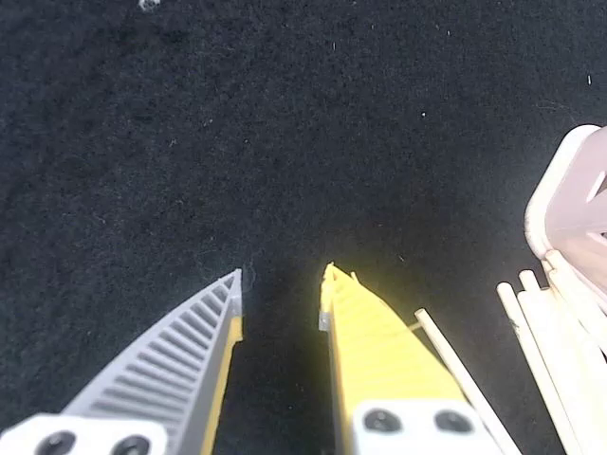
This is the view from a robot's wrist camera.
(1) What's the distance from my viewpoint to the point at 294,27?
A: 16.6 cm B: 33.7 cm C: 8.2 cm
Solution: A
(2) What's the distance from my viewpoint to the point at 55,188?
A: 13.7 cm B: 39.7 cm C: 8.1 cm D: 23.3 cm
Solution: A
(3) What's the distance from my viewpoint to the point at 337,184?
A: 8.2 cm B: 2.1 cm C: 4.1 cm D: 16.3 cm
Solution: D
(4) What's the distance from my viewpoint to the point at 62,16?
A: 14.3 cm B: 23.0 cm
Solution: A
(5) What's the distance from my viewpoint to the point at 567,407?
A: 36.1 cm B: 17.9 cm
Solution: B
(6) What's the distance from my viewpoint to the point at 32,436?
A: 3.1 cm B: 6.5 cm C: 13.5 cm D: 28.0 cm
Solution: B
